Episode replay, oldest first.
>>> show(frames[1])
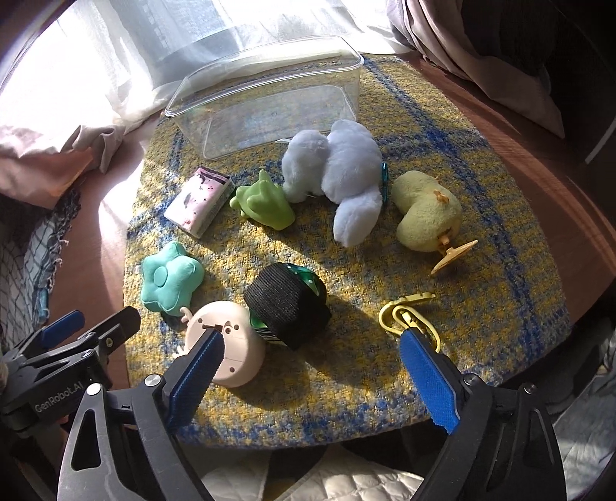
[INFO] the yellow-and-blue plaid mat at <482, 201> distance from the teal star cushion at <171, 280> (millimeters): 323
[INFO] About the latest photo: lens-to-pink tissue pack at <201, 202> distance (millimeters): 219
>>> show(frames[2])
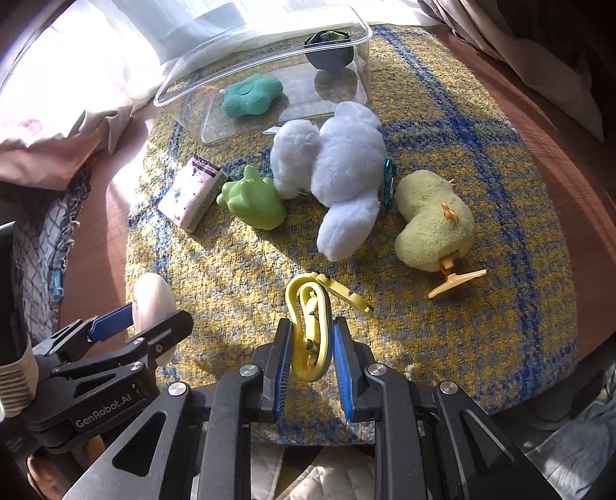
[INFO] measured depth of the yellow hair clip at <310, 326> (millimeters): 111
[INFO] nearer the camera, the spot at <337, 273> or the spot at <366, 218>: spot at <366, 218>
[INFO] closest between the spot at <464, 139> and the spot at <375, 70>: spot at <464, 139>
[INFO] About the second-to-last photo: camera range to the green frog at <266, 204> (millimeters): 192
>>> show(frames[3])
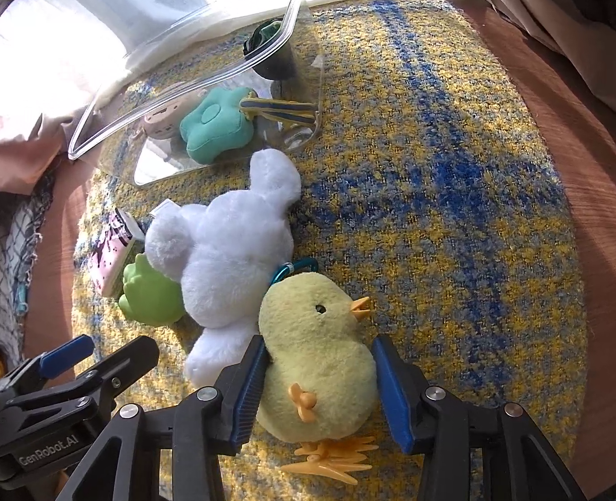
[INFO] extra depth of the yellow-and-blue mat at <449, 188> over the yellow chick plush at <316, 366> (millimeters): 50
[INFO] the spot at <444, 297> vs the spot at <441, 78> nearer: spot at <444, 297>
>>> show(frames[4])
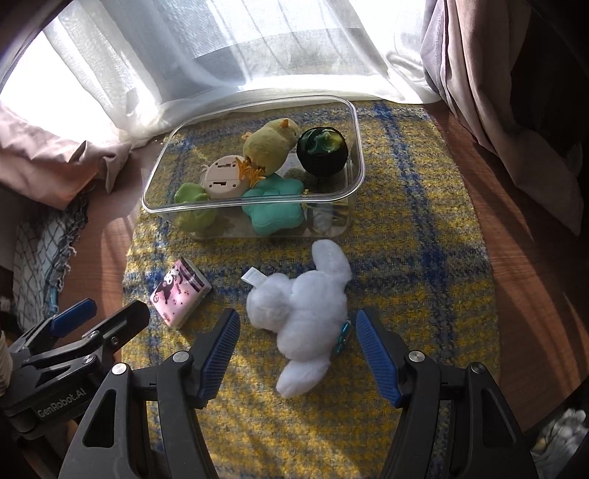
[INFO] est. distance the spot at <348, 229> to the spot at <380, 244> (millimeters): 38
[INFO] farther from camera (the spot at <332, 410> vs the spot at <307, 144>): spot at <307, 144>
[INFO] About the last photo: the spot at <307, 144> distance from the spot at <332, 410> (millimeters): 276
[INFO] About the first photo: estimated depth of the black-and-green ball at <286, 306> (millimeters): 149
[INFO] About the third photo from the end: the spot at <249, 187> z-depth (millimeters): 176
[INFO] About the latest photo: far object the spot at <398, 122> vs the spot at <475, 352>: spot at <398, 122>
